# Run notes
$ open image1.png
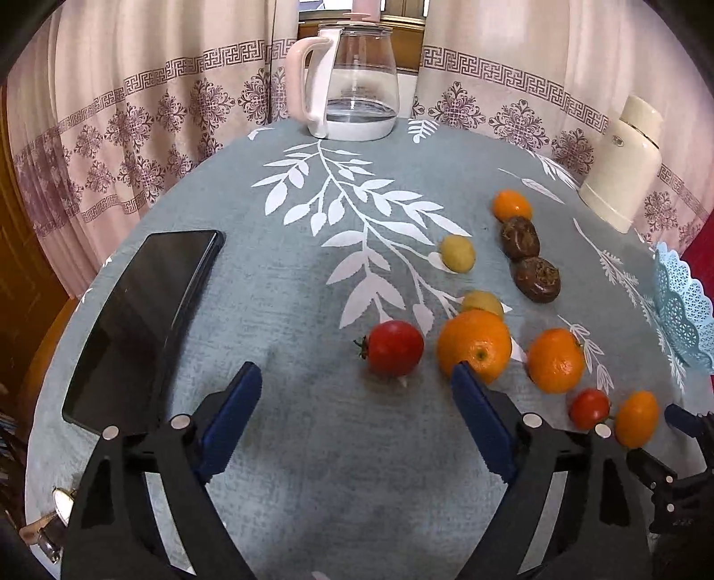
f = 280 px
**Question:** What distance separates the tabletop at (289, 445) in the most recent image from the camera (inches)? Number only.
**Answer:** 4

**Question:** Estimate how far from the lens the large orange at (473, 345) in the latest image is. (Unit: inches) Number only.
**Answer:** 5

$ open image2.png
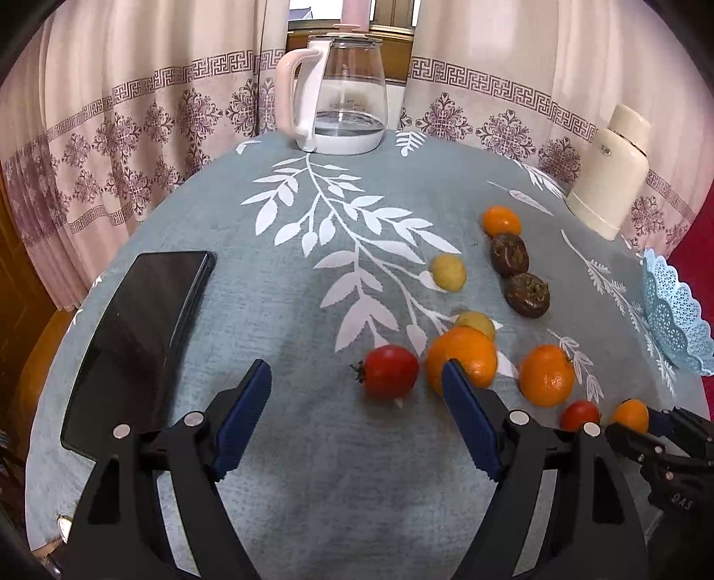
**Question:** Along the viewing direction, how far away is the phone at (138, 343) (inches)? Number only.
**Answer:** 5

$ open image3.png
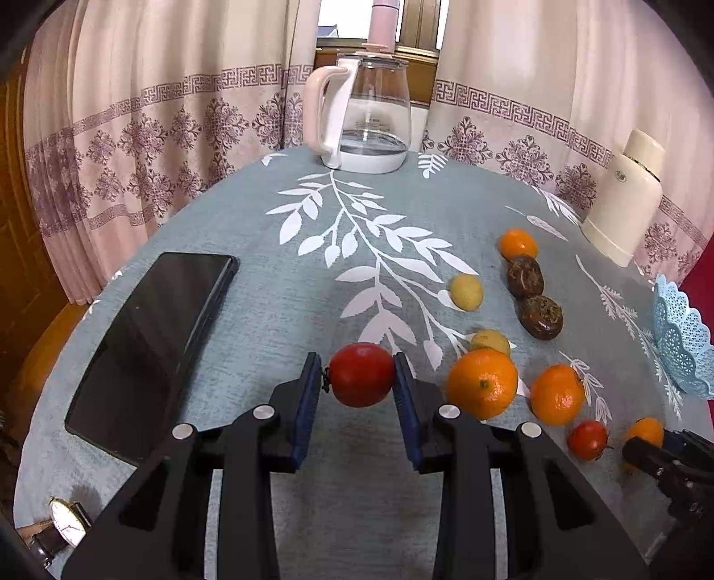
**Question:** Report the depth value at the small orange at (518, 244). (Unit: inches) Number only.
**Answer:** 9

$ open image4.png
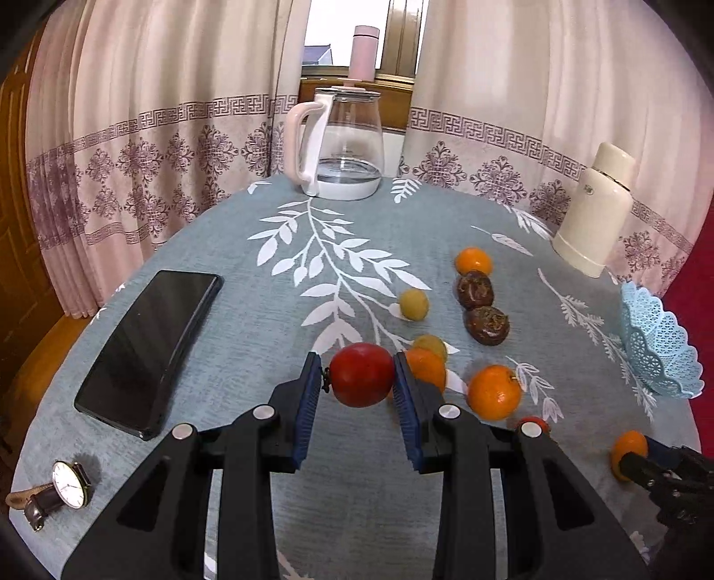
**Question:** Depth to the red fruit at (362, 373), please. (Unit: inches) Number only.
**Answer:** 4

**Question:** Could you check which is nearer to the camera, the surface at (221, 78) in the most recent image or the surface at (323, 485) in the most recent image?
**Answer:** surface at (323, 485) in the most recent image

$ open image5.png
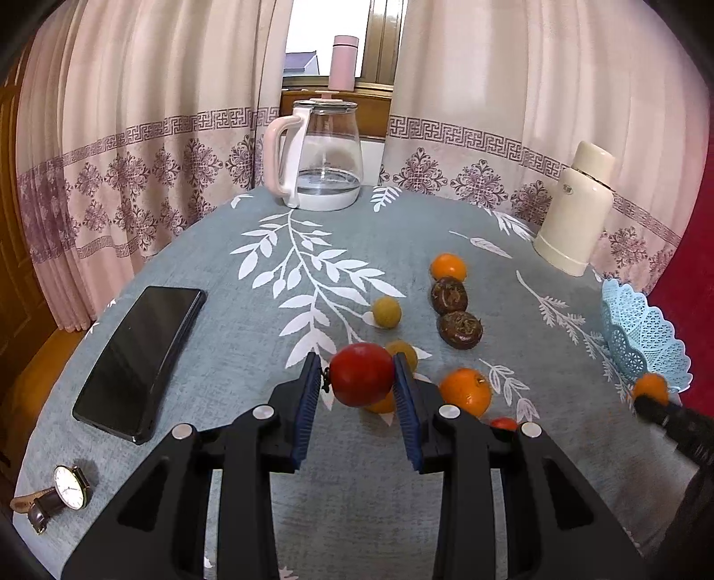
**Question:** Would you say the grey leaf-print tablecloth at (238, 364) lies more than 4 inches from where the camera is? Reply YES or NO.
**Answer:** YES.

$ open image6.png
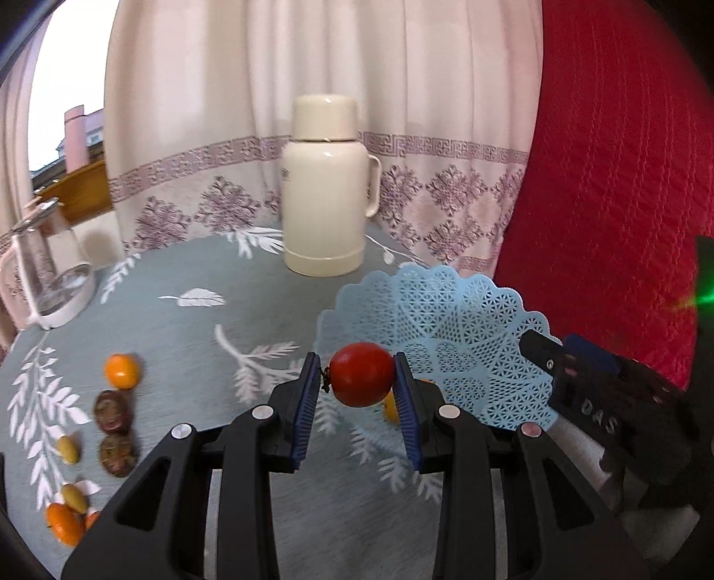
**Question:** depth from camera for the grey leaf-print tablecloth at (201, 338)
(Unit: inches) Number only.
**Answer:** 10

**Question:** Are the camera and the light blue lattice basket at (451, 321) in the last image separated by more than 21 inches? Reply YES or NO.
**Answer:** NO.

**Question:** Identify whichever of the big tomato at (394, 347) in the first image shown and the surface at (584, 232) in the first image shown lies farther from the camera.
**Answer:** surface at (584, 232) in the first image shown

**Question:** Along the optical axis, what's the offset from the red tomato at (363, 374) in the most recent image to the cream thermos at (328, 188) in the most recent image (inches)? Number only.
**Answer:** 9

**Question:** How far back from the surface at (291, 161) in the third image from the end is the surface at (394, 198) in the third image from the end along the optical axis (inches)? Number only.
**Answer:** 4

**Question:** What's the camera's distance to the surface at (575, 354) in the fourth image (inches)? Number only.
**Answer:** 8

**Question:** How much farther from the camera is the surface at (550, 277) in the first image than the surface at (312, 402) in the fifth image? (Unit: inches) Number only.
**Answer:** 3

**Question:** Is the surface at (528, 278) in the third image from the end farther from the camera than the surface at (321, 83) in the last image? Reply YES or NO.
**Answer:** NO.

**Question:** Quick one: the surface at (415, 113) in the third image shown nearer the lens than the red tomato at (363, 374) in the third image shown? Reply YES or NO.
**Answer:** NO.

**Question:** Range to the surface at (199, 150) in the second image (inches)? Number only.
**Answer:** 20

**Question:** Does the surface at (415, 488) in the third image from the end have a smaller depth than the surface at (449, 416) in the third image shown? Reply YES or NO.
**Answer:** NO.

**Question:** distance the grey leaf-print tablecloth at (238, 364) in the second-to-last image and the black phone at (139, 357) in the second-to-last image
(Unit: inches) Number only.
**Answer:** 3

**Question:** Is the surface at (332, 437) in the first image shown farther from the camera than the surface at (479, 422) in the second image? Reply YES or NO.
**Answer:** YES.

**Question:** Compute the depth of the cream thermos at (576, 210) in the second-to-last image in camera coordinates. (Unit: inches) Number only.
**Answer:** 14

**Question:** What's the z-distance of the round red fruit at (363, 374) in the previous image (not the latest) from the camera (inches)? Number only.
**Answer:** 4

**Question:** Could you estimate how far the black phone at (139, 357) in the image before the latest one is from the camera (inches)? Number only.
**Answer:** 7

